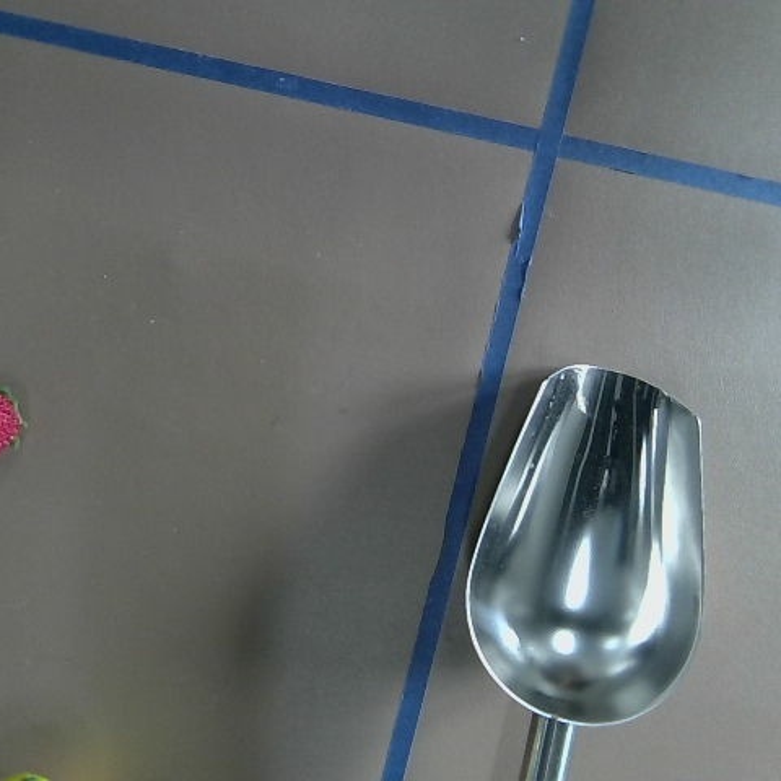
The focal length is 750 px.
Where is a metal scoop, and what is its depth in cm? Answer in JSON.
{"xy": [586, 573], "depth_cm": 33.0}
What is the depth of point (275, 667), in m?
0.36
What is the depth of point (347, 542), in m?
0.36
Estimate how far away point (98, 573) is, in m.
0.36
